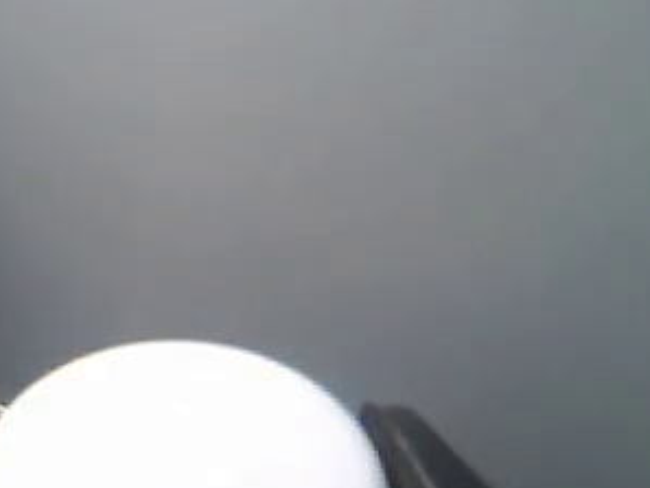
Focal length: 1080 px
### how far apart the spot at pixel (184,246) and the spot at pixel (198,110)
(Unit: cm) Round it.
11

### The spot at pixel (506,90): less than 30cm from camera? Yes or no?
no

### I need the actual distance from the spot at pixel (506,90) to the spot at pixel (342,184), not the on-screen one. (Unit: cm) Round it.
13

### Distance from the spot at pixel (624,436) to the spot at pixel (484,219)? (Unit: cm) Round it.
15

### How far is the spot at pixel (198,110) from me, looking through this camera? (Unit: cm) Round it.
79

### Which has more distance from the camera: the spot at pixel (572,419) or the spot at pixel (184,246)?
spot at pixel (184,246)

### Please tell me the depth of the spot at pixel (484,219) as seen from the camera. (Unit: cm) Round it.
70

